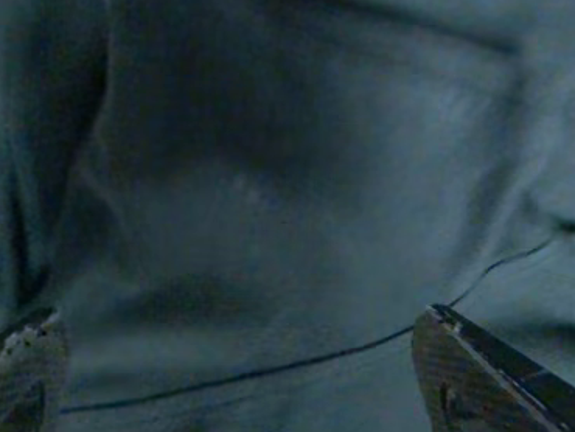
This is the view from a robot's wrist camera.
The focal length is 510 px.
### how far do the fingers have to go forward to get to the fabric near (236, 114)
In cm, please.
I'd say 9.4 centimetres.

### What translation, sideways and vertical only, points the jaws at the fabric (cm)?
0.2 centimetres left and 0.7 centimetres up.

